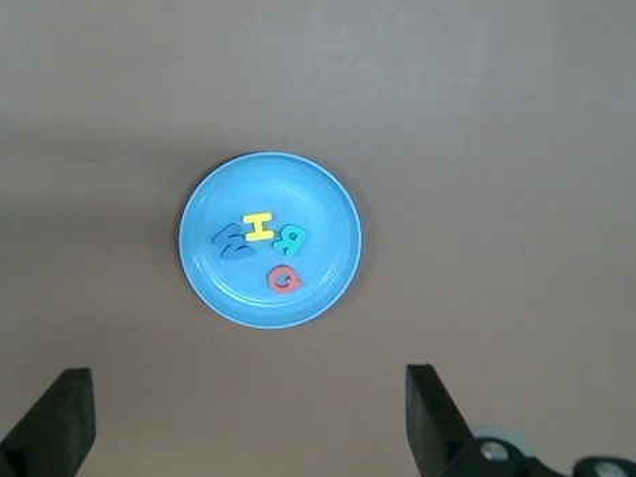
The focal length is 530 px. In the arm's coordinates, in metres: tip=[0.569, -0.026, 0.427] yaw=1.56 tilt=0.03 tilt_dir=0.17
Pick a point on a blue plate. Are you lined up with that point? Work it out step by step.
Blue plate: pixel (269, 231)
Where the gripper would land: (270, 177)
Error right in the picture ≈ -0.001 m
Error up in the picture ≈ -0.059 m
Picture right, in the arm's axes = (cos(yaw), sin(yaw)) = (cos(1.56), sin(1.56)) = (0.011, 1.000)
Picture up, in the arm's axes = (-sin(yaw), cos(yaw)) = (-1.000, 0.011)
Move = error right * picture right + error up * picture up = -0.001 * (0.011, 1.000) + (-0.059) * (-1.000, 0.011) = (0.059, -0.002) m
Target = tip + move = (0.569, -0.026) + (0.059, -0.002) = (0.628, -0.028) m
Length of the move = sqrt(0.059^2 + (-0.002)^2) = 0.059 m
Lined up (within 0.02 m)? 0.059 >= 0.02, so no
